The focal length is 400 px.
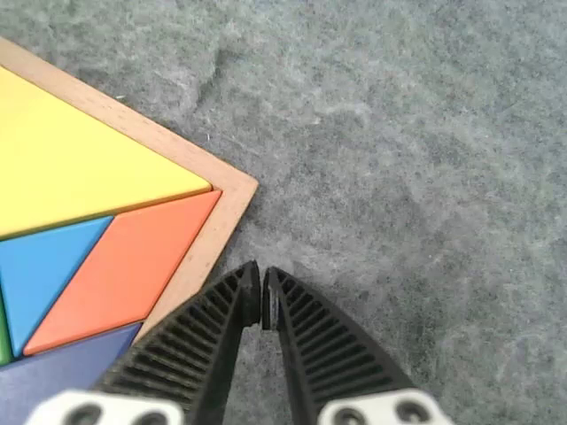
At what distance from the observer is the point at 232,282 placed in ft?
0.41

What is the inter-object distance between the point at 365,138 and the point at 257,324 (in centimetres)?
8.8

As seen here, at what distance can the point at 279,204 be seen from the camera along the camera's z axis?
0.15 meters

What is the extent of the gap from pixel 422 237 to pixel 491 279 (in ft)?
0.11

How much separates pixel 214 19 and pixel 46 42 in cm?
6.7

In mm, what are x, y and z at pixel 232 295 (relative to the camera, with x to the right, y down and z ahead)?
(-17, 24, 116)

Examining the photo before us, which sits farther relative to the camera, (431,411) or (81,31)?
(81,31)

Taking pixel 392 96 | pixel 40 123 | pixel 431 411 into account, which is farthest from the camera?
pixel 392 96

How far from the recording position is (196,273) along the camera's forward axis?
14.0 centimetres

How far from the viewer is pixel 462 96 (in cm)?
18.5

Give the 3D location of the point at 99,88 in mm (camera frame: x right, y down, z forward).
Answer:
(-74, -48, 155)

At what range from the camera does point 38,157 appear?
0.456ft

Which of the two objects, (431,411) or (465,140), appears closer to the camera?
(431,411)

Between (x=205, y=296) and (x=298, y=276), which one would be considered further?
(x=298, y=276)

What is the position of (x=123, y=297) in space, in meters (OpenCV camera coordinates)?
(-0.056, 0.028, 0.133)

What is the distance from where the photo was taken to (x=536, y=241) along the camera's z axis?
17.2 centimetres

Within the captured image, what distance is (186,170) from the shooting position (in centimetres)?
14.7

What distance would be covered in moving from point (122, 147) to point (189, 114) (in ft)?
0.09

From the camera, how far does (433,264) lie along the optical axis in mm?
160

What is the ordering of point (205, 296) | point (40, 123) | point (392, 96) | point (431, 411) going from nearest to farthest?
point (431, 411)
point (205, 296)
point (40, 123)
point (392, 96)

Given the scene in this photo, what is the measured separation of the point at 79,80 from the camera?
148 mm

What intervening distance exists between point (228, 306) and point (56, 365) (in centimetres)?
6.0

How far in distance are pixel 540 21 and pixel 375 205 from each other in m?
0.15
